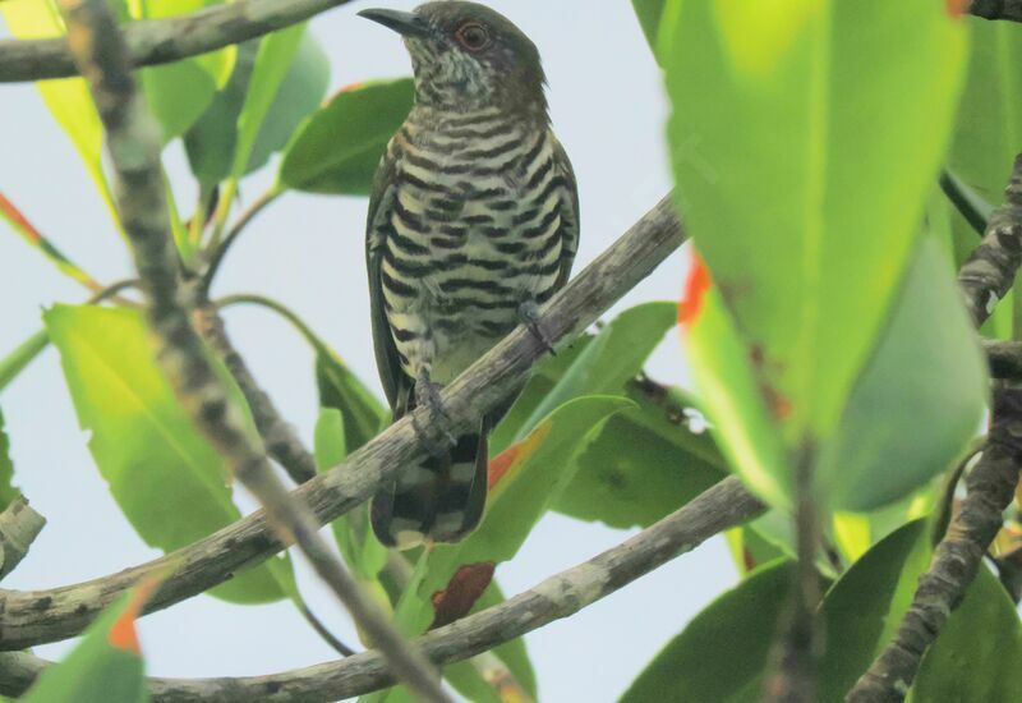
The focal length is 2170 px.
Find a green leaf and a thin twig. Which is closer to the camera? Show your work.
Green leaf: at (148, 439), depth ~ 51.3 cm
Thin twig: at (258, 401), depth ~ 60.0 cm
Depths: 51.3 < 60.0
Closer to the camera: green leaf
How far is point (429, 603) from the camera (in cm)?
50.0
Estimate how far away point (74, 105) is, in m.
0.595
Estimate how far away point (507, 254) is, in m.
0.698
